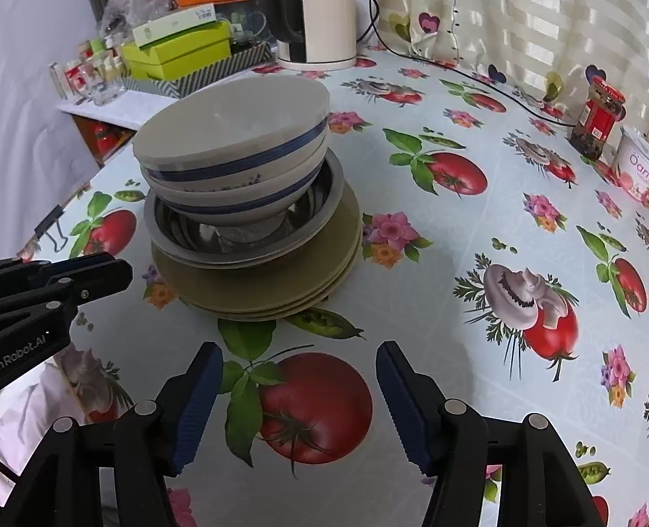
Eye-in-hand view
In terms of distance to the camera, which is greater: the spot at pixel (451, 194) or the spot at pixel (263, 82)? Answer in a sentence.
The spot at pixel (451, 194) is the farther one.
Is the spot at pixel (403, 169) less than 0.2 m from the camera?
no
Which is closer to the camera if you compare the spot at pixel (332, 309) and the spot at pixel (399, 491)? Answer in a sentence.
The spot at pixel (399, 491) is nearer the lens.
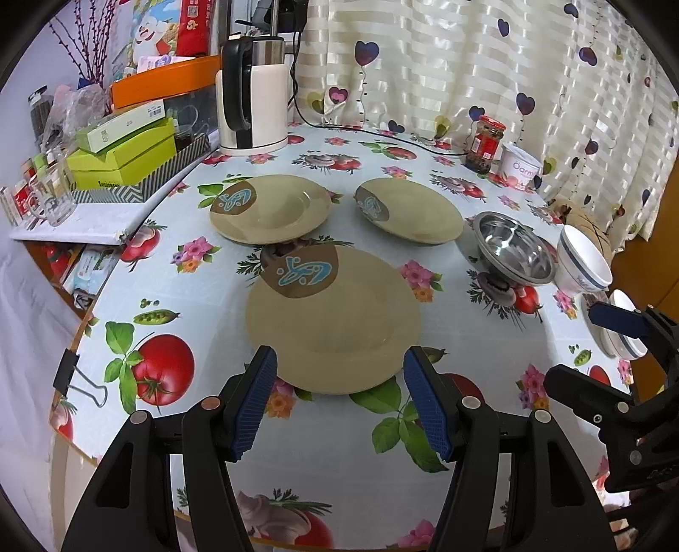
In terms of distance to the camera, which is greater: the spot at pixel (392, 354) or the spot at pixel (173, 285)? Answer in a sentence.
The spot at pixel (173, 285) is the farther one.
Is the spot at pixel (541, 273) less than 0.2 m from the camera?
no
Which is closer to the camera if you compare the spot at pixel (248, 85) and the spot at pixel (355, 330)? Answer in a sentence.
The spot at pixel (355, 330) is nearer the lens.
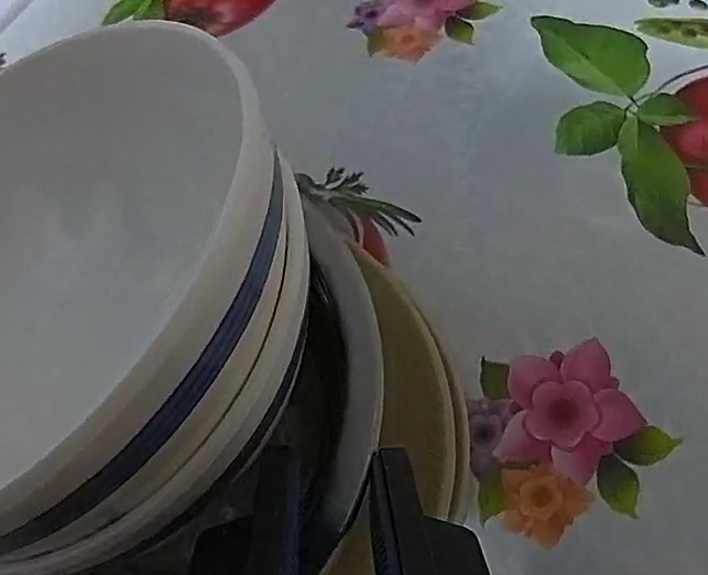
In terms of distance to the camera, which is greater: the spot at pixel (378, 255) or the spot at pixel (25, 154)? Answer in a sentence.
The spot at pixel (378, 255) is the farther one.
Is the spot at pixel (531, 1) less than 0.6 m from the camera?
yes
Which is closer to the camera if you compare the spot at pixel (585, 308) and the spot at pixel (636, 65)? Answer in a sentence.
The spot at pixel (585, 308) is nearer the lens.
